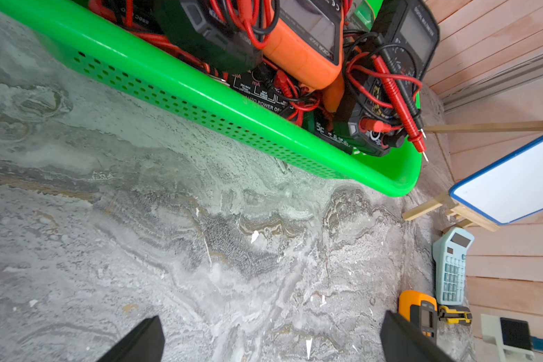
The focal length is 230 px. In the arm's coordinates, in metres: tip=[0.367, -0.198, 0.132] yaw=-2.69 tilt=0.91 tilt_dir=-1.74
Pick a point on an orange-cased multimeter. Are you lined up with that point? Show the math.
Orange-cased multimeter: pixel (418, 305)
Where the gripper would land if it went straight down: (184, 288)
Gap right in the image ≈ 0.344 m
Gap up in the image ≈ -0.050 m
Image right, in the arm's axes = (cos(yaw), sin(yaw)) = (cos(-2.69), sin(-2.69)) = (-0.900, -0.436)
Image up, in the arm's axes = (-sin(yaw), cos(yaw)) = (0.436, -0.900)
Move = gap right × image right + gap up × image up = 0.344 × (-0.900, -0.436) + (-0.050) × (0.436, -0.900) = (-0.331, -0.105) m
New position = tip + move = (0.367, -0.198) + (-0.331, -0.105) = (0.036, -0.303) m
Length of the move = √((-0.331)² + (-0.105)²) = 0.347 m
Lined up (within 0.02 m)? 0.347 ≥ 0.02, so no
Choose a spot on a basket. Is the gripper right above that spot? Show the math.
Basket: pixel (88, 44)
Where the gripper would land if it went straight down: (184, 288)
Gap right in the image ≈ -0.074 m
Gap up in the image ≈ 0.102 m
Image right, in the arm's axes = (cos(yaw), sin(yaw)) = (cos(-2.69), sin(-2.69)) = (-0.900, -0.436)
Image up, in the arm's axes = (-sin(yaw), cos(yaw)) = (0.436, -0.900)
Move = gap right × image right + gap up × image up = -0.074 × (-0.900, -0.436) + 0.102 × (0.436, -0.900) = (0.111, -0.060) m
New position = tip + move = (0.367, -0.198) + (0.111, -0.060) = (0.478, -0.258) m
Length of the move = √(0.111² + (-0.060)²) = 0.126 m
Lined up (within 0.02 m)? 0.126 ≥ 0.02, so no
